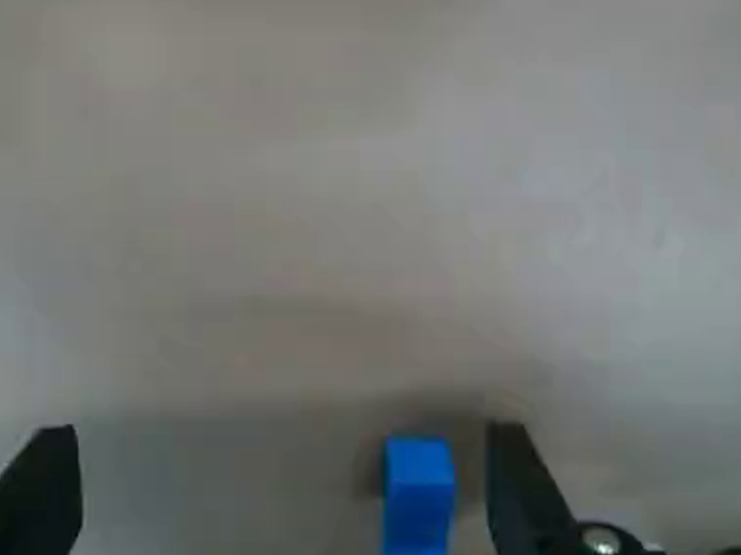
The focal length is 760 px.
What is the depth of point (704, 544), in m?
0.26
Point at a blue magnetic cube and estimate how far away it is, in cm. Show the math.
Location: (417, 464)
Opposite edges: (386, 506), (452, 508)
Span in pixels = √((452 − 386)² + (508 − 506)²) = 66 px
Physical span ≈ 1.9 cm
Distance from the camera = focal length × physical span / span in pixels = 760 × 1.9 / 66 = 21.9 cm
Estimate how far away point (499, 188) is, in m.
0.22
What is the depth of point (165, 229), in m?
0.22
